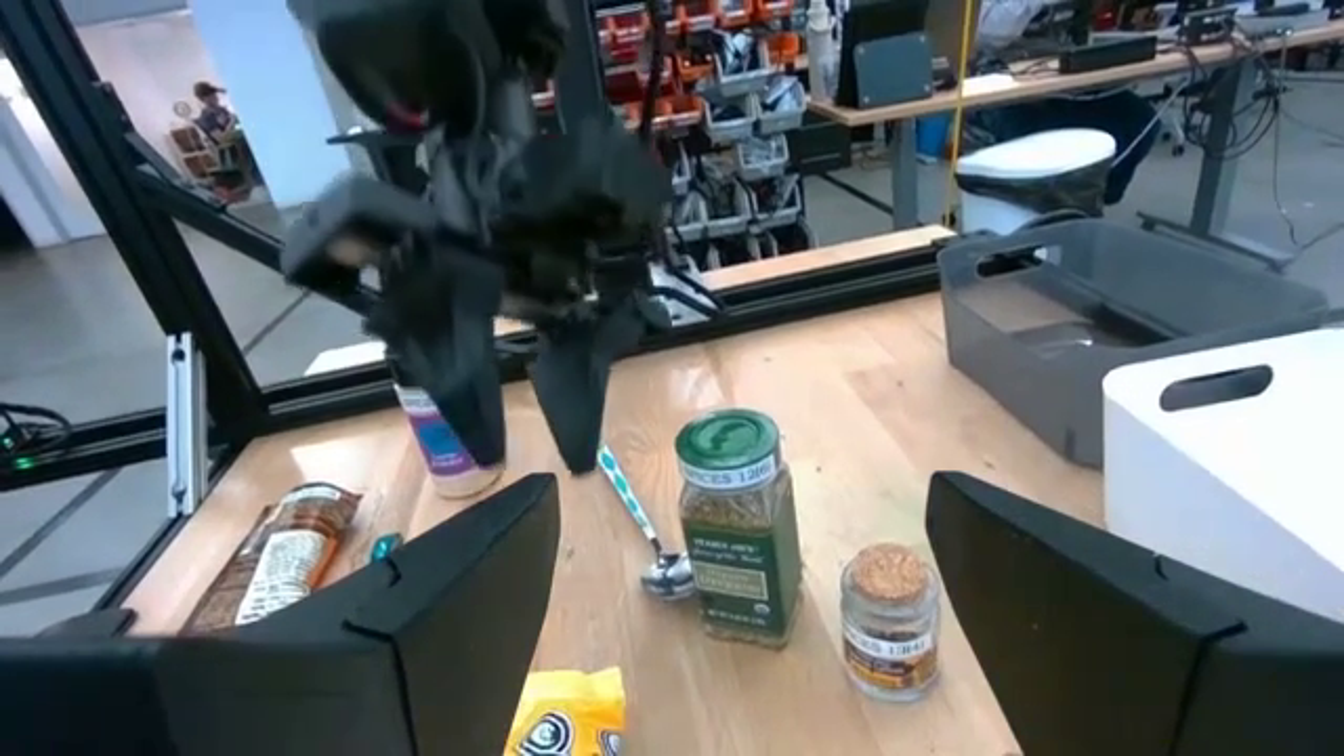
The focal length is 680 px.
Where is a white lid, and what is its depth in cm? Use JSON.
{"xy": [1038, 156], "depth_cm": 191.0}
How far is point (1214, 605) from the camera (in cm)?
6.3
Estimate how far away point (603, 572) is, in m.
0.386
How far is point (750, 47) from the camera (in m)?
2.025
